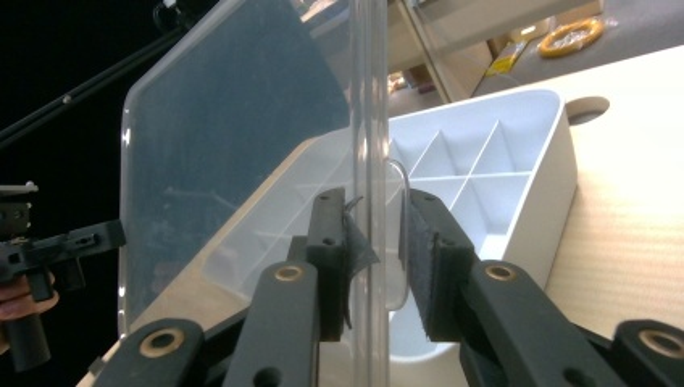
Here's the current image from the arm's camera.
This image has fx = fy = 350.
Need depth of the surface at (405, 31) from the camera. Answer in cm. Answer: 153.6 centimetres
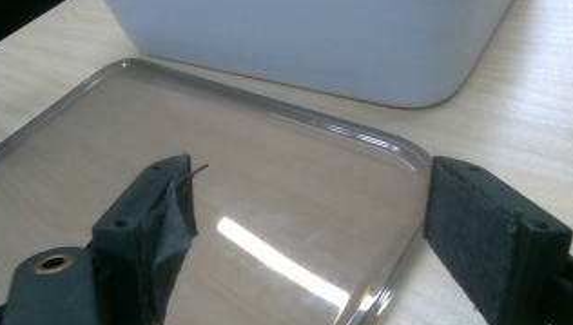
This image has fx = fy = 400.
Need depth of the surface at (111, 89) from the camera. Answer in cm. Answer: 32.4 centimetres
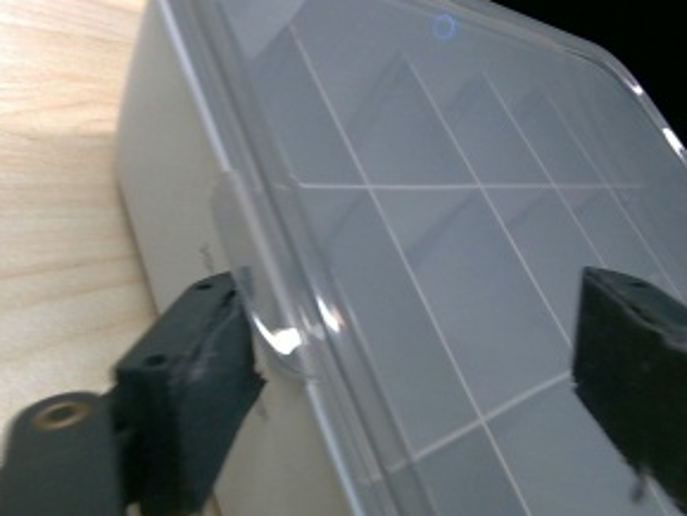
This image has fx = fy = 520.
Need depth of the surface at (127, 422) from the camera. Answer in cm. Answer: 6.9 centimetres
